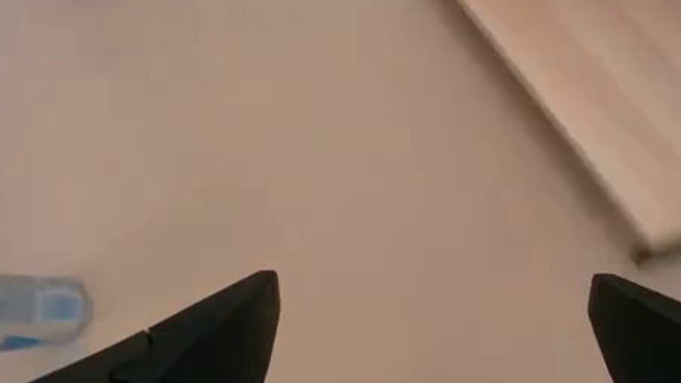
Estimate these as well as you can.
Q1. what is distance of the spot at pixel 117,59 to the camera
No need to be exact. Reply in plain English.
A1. The spot at pixel 117,59 is at a depth of 18 inches.

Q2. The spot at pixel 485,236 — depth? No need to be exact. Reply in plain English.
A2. The camera sees the spot at pixel 485,236 at a depth of 12 inches.

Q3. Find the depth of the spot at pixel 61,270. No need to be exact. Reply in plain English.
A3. The depth of the spot at pixel 61,270 is 16 inches.

